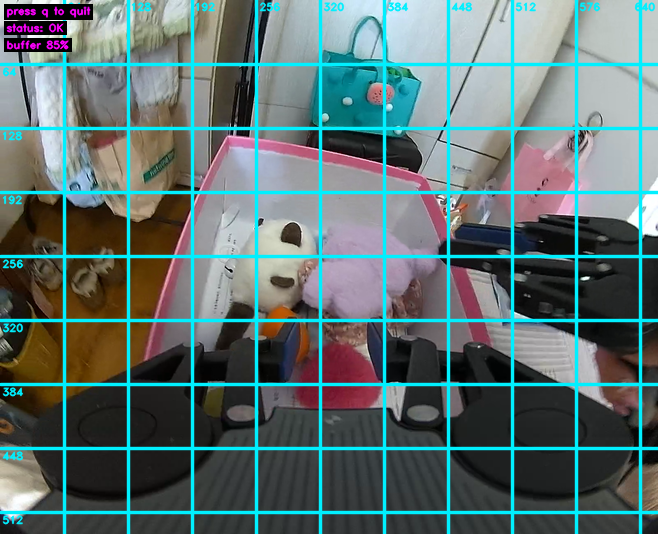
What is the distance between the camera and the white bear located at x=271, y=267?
About 9.3 inches.
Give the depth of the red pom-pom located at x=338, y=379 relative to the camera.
About 8.5 inches.
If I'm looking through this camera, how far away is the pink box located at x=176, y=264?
About 6.5 inches.
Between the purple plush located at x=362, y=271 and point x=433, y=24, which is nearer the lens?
The purple plush located at x=362, y=271.
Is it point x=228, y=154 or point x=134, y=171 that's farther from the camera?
Point x=134, y=171.
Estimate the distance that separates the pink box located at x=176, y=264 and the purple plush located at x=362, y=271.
About 5.0 inches.
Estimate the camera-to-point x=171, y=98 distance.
About 35.7 inches.
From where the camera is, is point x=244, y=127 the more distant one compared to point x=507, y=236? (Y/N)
Y.
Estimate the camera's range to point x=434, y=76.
About 35.1 inches.
